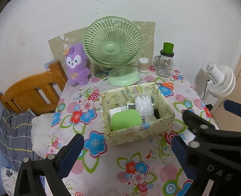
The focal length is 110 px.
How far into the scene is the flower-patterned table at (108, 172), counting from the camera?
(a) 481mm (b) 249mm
b
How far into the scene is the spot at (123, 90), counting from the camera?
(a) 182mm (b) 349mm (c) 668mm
b
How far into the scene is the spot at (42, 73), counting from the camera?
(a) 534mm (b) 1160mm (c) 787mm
a
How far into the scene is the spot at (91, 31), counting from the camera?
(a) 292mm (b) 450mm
a
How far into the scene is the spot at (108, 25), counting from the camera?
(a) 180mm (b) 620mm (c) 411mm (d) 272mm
d
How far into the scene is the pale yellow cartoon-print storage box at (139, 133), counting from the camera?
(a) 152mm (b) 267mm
b
